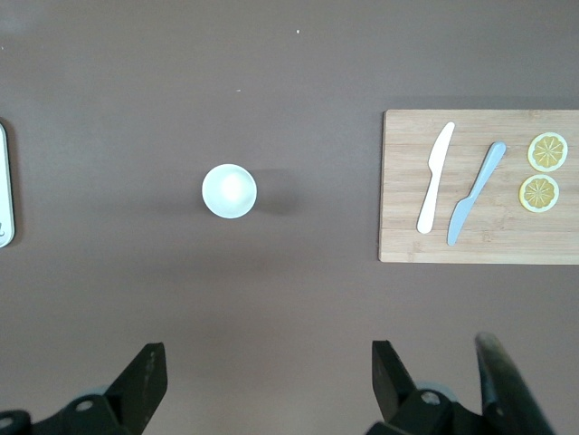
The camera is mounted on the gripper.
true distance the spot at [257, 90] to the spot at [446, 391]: 59.5 centimetres
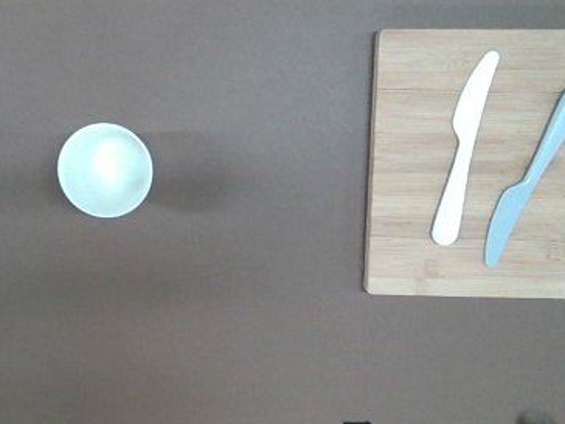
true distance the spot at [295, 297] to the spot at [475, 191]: 18.8 centimetres
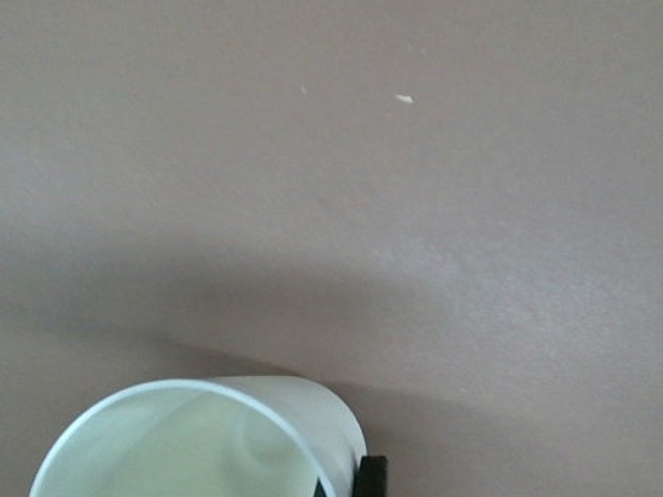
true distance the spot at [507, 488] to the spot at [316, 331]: 9.6 centimetres
